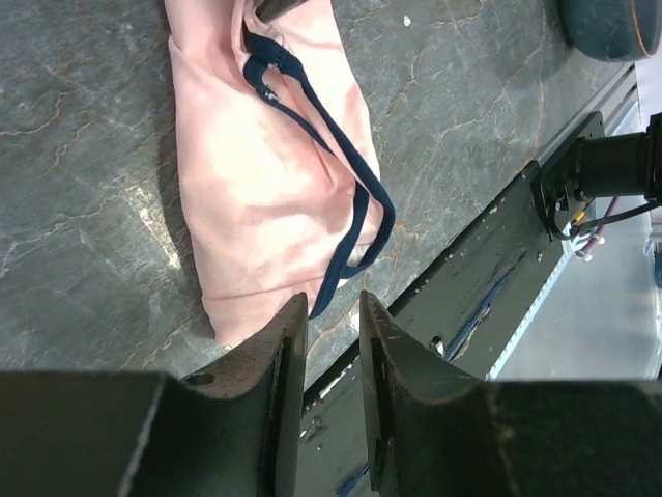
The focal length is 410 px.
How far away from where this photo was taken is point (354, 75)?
229 mm

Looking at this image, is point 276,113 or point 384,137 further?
point 384,137

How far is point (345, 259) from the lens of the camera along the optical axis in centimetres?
20.4

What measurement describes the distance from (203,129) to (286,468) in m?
0.123

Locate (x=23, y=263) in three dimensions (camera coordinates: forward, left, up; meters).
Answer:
(0.135, 0.102, -0.005)

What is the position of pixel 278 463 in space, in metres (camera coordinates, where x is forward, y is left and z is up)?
(0.084, 0.011, -0.045)

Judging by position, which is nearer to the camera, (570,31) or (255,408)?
(255,408)

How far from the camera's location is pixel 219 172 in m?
0.163

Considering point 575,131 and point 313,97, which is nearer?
point 313,97

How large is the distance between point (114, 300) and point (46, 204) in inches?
1.59

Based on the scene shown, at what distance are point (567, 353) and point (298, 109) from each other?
1.408 feet

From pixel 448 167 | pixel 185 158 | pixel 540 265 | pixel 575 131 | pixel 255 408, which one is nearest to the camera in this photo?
pixel 255 408

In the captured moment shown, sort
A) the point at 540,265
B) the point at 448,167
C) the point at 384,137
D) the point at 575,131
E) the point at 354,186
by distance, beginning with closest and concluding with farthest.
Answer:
the point at 354,186, the point at 384,137, the point at 448,167, the point at 540,265, the point at 575,131

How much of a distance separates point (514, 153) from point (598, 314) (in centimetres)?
29.8

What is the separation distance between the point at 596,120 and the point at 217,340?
1.666 ft

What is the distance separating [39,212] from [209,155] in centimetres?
6.1

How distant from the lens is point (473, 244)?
1.039ft

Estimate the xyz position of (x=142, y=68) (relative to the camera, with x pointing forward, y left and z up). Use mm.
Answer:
(156, 73, 69)

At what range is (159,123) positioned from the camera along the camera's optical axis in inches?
6.35

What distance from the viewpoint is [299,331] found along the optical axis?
4.99 inches

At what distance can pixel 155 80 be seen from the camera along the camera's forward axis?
160 mm

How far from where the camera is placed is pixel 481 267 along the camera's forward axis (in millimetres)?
324

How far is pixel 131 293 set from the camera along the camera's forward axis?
0.514 ft
